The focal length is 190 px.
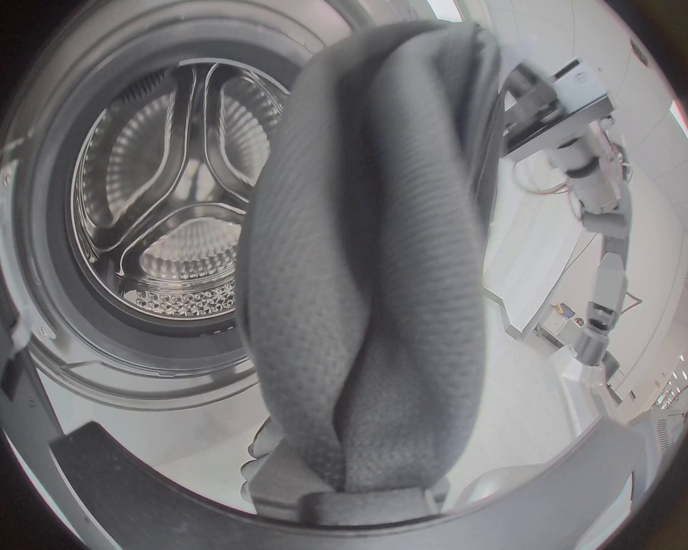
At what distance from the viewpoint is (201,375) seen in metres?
0.168

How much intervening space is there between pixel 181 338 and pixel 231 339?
65 mm

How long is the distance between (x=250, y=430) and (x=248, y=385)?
0.233m

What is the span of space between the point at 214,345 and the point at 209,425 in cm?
18.0

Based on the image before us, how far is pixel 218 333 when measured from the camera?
0.218 metres

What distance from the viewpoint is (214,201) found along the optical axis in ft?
1.058

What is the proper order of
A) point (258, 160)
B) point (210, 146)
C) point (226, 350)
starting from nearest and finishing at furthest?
point (226, 350) → point (210, 146) → point (258, 160)

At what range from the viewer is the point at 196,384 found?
16.8 cm

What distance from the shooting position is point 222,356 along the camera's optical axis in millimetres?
189

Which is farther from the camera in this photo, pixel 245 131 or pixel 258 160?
pixel 258 160

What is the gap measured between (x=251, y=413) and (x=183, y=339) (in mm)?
224

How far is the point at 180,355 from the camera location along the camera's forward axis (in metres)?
0.152

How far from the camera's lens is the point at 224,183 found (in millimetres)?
319

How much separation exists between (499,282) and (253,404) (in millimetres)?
2680

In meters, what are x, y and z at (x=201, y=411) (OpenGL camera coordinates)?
(-0.203, -0.194, -0.187)

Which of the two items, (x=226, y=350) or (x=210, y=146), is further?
(x=210, y=146)

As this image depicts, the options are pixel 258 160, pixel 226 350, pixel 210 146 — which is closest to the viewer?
pixel 226 350

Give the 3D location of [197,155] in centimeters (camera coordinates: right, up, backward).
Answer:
(-26.6, 21.9, -24.9)

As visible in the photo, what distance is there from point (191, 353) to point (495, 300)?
2711mm

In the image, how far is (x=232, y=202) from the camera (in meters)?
0.357

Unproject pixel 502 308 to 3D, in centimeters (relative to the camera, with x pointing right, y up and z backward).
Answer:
(177.7, -37.6, -166.8)

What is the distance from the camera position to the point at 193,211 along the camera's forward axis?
0.304m
